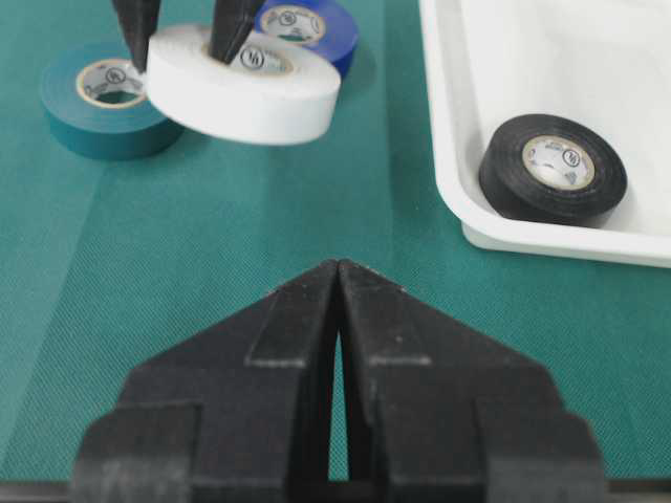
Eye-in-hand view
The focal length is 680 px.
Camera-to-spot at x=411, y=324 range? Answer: 10.4 cm.
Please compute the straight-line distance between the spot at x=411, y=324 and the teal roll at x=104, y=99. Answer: 29.4 cm.
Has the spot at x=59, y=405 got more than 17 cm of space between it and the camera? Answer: Yes.
